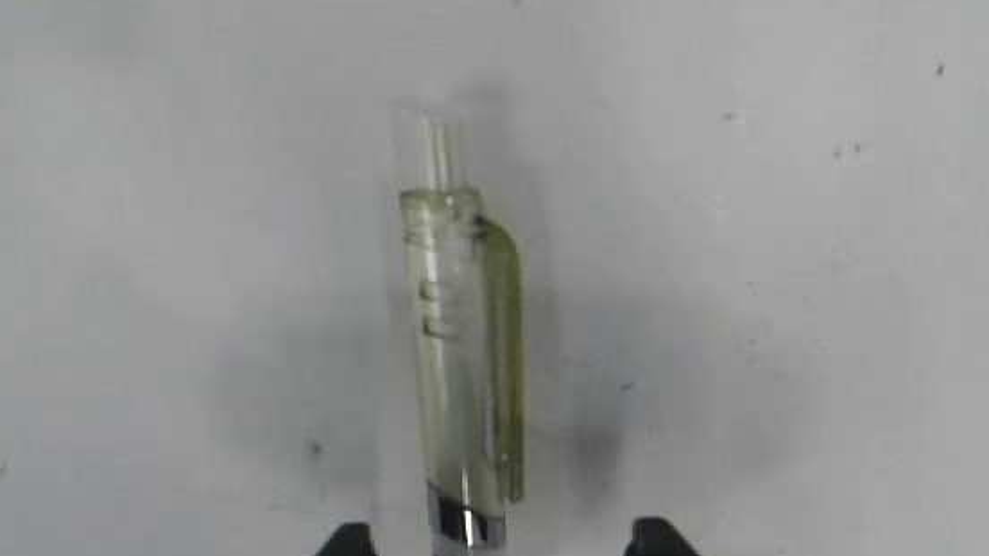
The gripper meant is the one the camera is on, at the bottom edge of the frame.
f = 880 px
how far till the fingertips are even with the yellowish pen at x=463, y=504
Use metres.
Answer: 0.008 metres
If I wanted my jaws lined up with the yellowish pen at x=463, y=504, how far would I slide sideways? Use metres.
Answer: 0.005 metres left
